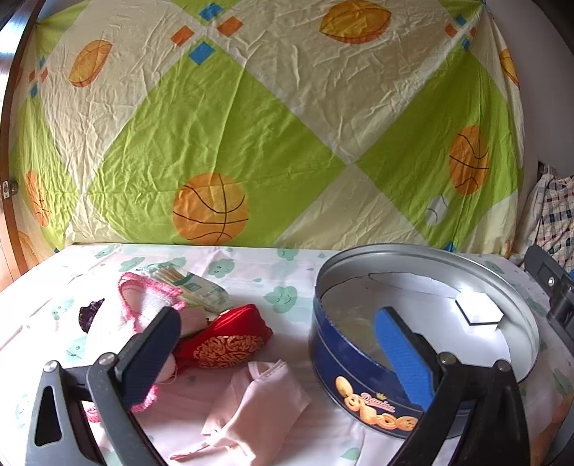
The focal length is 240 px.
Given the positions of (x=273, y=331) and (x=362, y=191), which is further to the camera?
(x=362, y=191)

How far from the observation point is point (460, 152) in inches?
14.89

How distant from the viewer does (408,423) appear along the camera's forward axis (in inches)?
4.10

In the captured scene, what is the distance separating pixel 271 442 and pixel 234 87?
448 mm

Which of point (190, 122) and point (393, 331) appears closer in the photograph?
point (393, 331)

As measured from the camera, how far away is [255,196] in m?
0.40

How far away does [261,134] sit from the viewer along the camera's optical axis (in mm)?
358

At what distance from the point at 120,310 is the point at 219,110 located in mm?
329

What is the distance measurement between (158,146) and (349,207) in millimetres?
373

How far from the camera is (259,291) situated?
32.2cm

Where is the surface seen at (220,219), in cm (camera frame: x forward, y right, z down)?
(41.9, -12.2, -2.6)

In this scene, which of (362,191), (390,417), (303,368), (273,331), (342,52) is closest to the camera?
(390,417)

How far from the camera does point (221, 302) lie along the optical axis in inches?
9.07

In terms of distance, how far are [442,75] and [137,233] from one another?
716mm

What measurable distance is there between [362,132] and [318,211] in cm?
16.7

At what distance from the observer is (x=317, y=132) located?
1.190 ft

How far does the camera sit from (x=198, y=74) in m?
0.32

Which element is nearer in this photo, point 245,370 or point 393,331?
point 393,331

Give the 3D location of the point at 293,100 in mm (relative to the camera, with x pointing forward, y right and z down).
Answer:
(340, 13, -217)

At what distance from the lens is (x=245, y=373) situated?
167mm

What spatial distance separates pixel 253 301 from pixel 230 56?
396 millimetres

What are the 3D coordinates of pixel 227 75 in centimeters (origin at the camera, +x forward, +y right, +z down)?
(32.0, -9.6, -26.6)

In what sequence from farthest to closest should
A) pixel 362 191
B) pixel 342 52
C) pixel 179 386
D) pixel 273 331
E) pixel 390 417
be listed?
pixel 362 191
pixel 342 52
pixel 273 331
pixel 179 386
pixel 390 417
